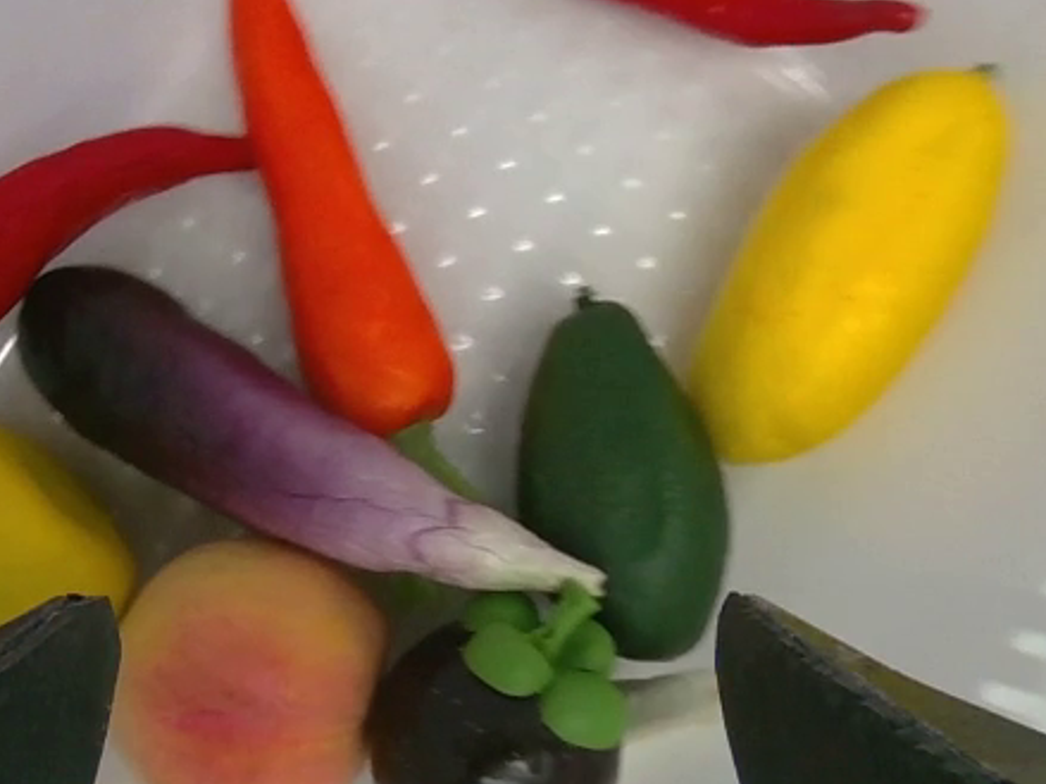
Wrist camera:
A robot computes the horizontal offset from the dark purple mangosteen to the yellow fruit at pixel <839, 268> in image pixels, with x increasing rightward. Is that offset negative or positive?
positive

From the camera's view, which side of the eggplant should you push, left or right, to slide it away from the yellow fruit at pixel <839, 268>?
right

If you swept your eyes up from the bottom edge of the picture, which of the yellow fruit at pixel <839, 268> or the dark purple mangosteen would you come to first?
the dark purple mangosteen

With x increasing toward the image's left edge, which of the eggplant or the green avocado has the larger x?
the eggplant

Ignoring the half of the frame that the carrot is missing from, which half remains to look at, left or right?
left

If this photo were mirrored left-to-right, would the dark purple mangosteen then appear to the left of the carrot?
yes

